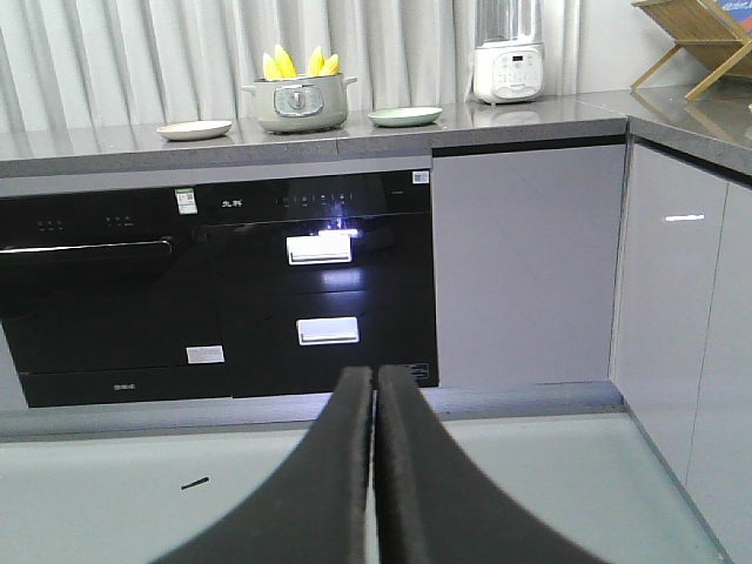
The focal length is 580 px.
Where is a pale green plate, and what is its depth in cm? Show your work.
Location: (405, 115)
Endpoints: (369, 117), (437, 117)
Apparent span = 437 - 369 = 68 px
Physical span ≈ 17.3 cm
Distance = focal length * physical span / apparent span = 580 * 17.3 / 68 = 147.6 cm
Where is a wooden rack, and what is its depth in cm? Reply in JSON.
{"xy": [695, 46], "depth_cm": 173.7}
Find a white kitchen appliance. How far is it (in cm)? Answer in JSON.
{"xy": [508, 59], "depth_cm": 171.0}
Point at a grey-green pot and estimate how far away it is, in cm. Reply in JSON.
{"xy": [300, 107], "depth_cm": 155.8}
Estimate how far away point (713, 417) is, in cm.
106.3
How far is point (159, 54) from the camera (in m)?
1.94
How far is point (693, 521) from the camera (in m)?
1.25
